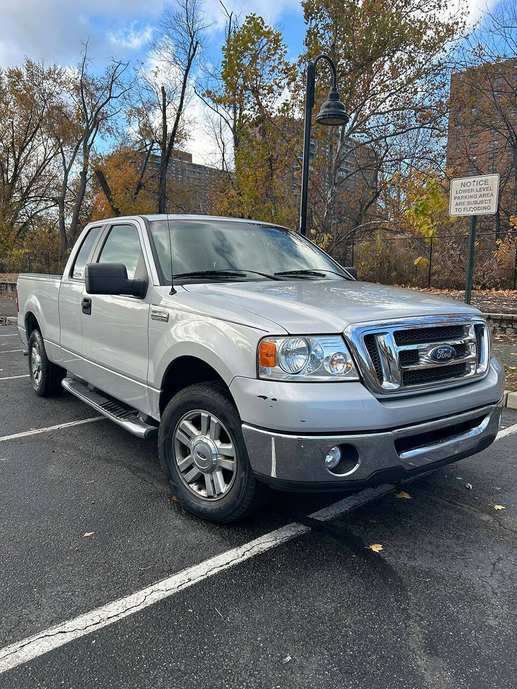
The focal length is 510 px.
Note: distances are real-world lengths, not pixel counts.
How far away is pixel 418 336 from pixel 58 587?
7.57ft

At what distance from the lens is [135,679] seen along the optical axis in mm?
1974

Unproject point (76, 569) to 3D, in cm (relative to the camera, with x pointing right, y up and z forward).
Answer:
(-97, -120, 271)

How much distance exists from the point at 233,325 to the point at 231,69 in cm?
1519

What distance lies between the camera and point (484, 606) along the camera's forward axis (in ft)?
8.02

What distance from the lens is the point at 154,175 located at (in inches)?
1426

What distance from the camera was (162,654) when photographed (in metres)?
2.10

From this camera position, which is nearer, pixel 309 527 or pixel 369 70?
pixel 309 527

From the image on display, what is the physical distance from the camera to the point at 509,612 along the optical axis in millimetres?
2395

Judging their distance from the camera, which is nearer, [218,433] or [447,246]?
[218,433]

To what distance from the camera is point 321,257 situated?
472 cm

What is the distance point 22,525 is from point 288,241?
3.08m

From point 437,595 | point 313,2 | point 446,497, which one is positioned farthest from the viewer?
point 313,2

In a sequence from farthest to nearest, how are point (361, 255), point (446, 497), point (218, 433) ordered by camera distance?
point (361, 255)
point (446, 497)
point (218, 433)

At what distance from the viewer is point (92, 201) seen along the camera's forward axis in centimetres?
4312

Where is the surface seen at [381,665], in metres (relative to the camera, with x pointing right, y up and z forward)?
(0.50, -1.30, 2.05)

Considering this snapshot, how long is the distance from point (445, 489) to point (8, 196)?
129 ft

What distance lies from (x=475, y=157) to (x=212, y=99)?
52.6 feet

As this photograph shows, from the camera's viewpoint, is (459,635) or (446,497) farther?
(446,497)

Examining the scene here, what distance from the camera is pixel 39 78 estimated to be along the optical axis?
35.8m

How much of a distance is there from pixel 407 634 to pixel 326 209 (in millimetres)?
17130

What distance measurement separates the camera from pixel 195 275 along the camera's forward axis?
12.1 feet

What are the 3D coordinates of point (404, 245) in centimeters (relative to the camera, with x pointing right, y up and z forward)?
(565, 382, 1962)
